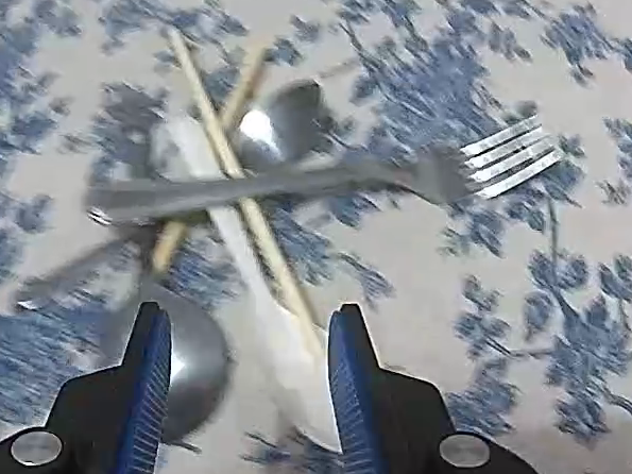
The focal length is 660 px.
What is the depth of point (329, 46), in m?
0.304
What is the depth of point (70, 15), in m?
0.353
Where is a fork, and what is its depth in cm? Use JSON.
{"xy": [485, 169], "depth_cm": 24.5}
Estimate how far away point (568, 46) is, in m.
0.281
